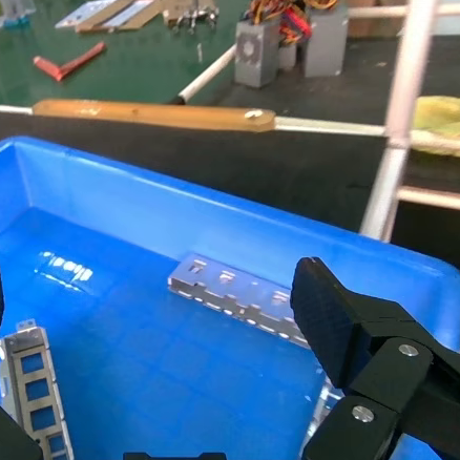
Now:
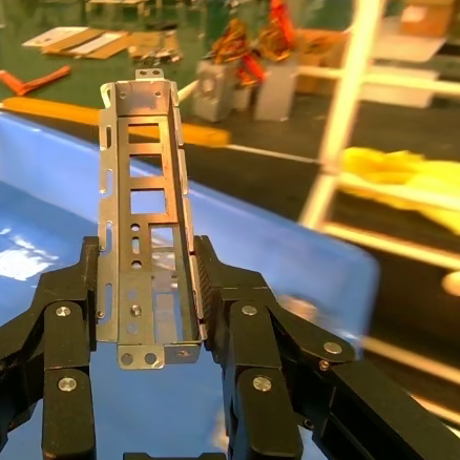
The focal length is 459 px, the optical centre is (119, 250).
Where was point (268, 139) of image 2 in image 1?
[321, 99]
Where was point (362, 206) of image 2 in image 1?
[439, 164]
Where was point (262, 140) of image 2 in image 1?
[314, 102]
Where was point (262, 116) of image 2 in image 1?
[312, 73]
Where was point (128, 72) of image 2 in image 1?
[165, 39]
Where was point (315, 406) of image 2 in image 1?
on the gripper
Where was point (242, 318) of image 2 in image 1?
on the gripper
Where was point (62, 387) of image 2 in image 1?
on the gripper
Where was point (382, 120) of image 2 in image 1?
[458, 55]
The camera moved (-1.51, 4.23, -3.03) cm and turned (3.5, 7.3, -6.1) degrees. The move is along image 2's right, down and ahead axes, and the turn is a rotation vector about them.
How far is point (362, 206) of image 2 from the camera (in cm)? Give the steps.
Same point in image 1: (439, 164)
Lens distortion: small
Without the rotation = (439, 164) rotated by (-3.5, -7.3, 6.1) degrees = (362, 227)
Parallax in y = 227 − 206 = 21 px
Pixels from centre = 227 − 250 = -23 px
Depth = (focal length × move down − pixels from centre × move ahead) ÷ parallax = (459 × 4.23 − (-23) × (-3.03)) ÷ 21 = (1941.57 − 69.69) ÷ 21 = 1871.88 ÷ 21 = 89.1 cm
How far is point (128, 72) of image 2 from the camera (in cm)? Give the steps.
Same point in image 1: (165, 39)
Lens distortion: small
Without the rotation = (165, 39) rotated by (-3.5, -7.3, 6.1) degrees = (126, 76)
Parallax in y = 76 − 72 = 4 px, too small to triangulate
Depth by eye ≈ 466.0 cm
